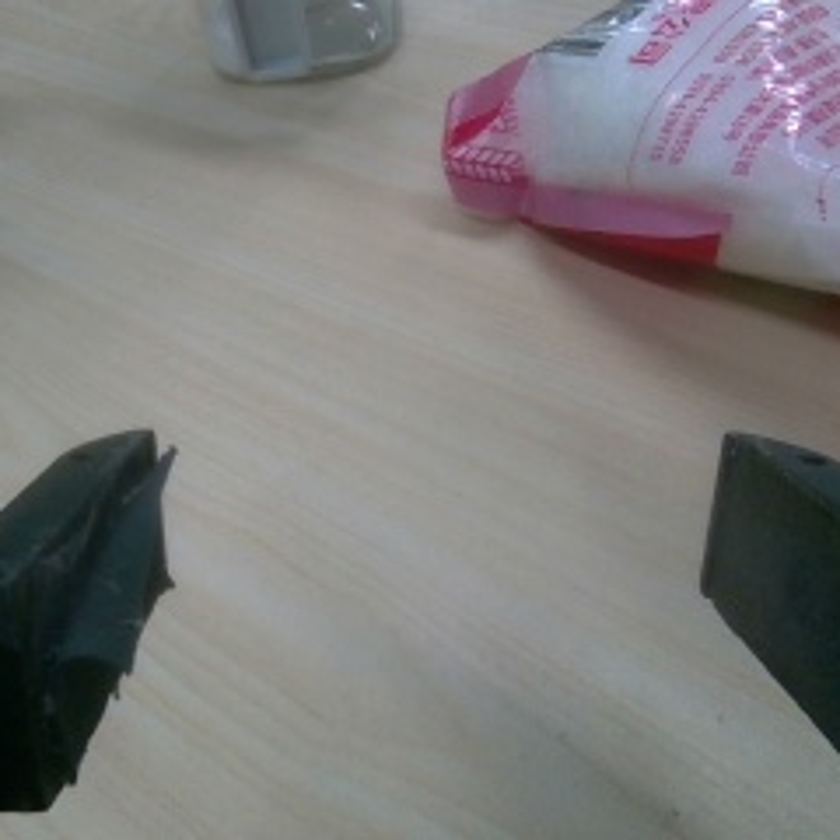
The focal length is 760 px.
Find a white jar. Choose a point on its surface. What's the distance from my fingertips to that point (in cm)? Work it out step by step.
Where the fingertips would meet: pixel (422, 464), depth ≈ 11.2 cm
White jar: pixel (278, 40), depth ≈ 27.0 cm
Forward = object depth - fingertip depth = 27.0 - 11.2 = 15.8 cm
Right of the fingertips ≈ -3.9 cm
Down from the fingertips ≈ -14.2 cm
Total distance = sqrt(forward^2 + right^2 + down^2) = sqrt(15.8^2 + (-3.9)^2 + (-14.2)^2) = 21.6 cm
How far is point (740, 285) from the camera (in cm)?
18.6
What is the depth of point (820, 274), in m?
0.15
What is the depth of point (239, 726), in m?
0.14
